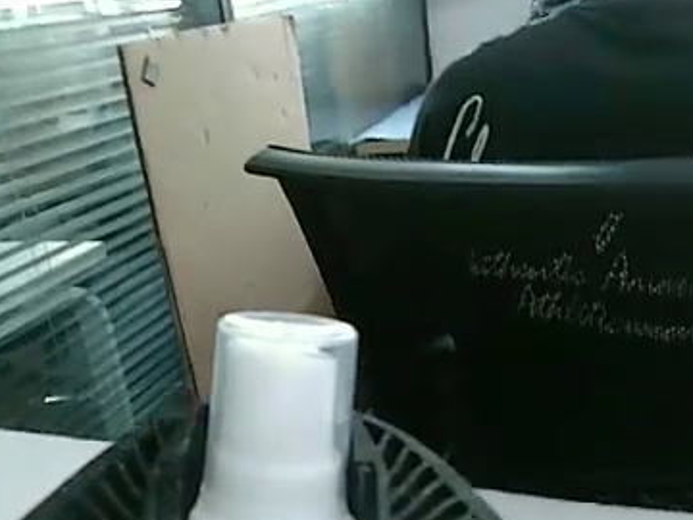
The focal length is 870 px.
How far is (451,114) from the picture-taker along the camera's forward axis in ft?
2.691

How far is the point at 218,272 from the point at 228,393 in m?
1.081

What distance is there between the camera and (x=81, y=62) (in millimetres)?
1151

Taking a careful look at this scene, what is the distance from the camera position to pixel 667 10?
0.747m

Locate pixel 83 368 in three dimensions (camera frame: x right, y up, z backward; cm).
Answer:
(-34.8, -14.3, -112.7)

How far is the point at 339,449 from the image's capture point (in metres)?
0.133

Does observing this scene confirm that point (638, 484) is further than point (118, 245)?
No

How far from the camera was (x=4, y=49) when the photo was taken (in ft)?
3.455

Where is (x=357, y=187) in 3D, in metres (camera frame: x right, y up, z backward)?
(0.007, 0.047, -0.572)

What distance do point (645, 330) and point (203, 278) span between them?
73.5 centimetres

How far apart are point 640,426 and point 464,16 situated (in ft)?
4.949

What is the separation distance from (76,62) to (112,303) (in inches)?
12.53

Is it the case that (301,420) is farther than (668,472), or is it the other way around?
(668,472)

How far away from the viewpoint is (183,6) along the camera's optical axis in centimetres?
132.5

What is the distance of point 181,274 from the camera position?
1.140 meters

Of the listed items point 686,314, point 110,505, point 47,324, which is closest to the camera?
point 110,505

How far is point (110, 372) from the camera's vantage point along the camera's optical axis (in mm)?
1165
